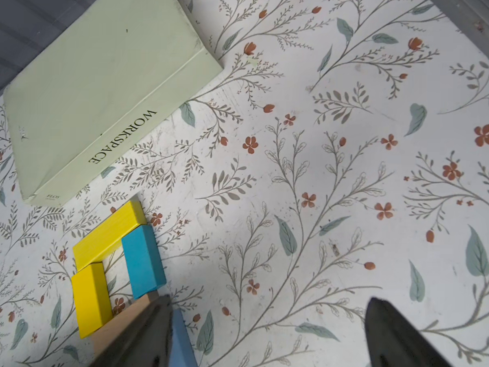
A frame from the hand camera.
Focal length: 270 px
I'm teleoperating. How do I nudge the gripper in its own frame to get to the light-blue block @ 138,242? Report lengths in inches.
5.4 inches left / 4.3 inches down / 6.0 inches forward
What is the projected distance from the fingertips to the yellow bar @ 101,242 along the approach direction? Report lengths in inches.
Roughly 6.5 inches
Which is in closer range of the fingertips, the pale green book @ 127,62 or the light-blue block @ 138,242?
The light-blue block
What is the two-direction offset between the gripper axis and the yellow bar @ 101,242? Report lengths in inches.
7.4 inches left / 4.7 inches down
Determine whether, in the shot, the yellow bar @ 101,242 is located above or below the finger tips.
Above
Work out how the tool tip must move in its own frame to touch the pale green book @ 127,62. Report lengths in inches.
6.5 inches left / 1.6 inches up / 10.2 inches forward
